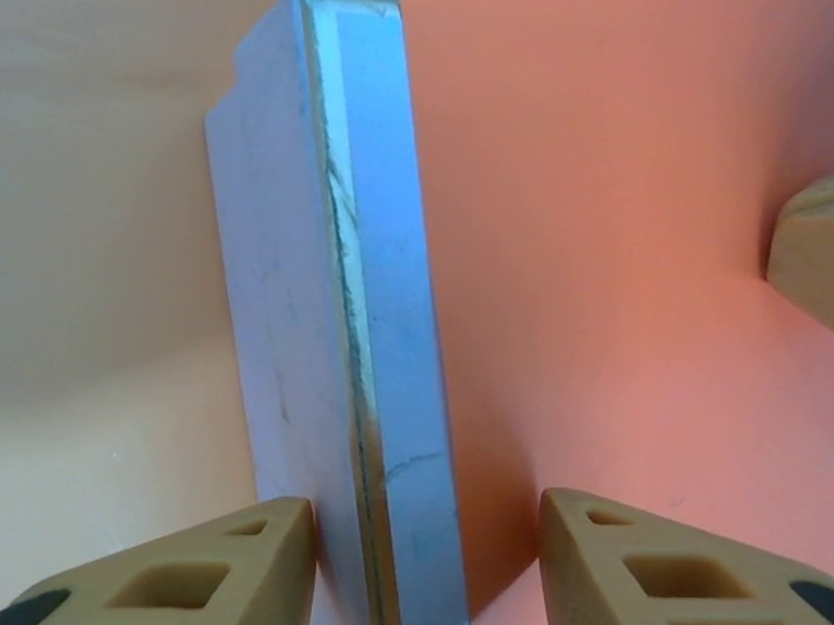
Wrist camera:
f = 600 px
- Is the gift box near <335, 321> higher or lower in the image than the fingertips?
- higher
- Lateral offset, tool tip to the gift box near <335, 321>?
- left 10 mm
